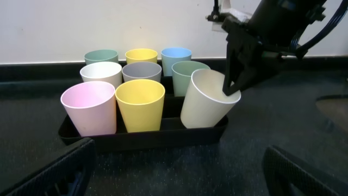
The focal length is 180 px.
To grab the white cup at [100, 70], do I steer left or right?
left

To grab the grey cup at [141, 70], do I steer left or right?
left

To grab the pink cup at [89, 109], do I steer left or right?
left

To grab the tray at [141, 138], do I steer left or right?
left

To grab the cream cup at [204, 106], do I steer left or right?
right

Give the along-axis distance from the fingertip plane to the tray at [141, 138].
14.4cm

